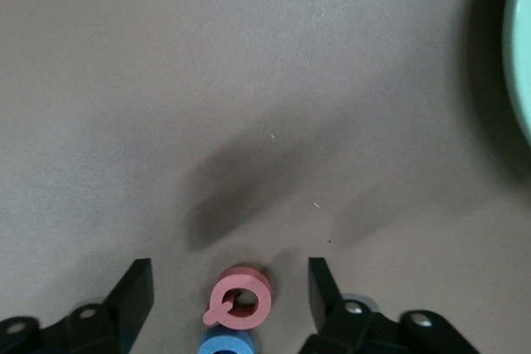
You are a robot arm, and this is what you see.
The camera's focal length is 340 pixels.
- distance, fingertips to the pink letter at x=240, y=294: 31 mm.
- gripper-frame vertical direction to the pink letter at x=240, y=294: Down.
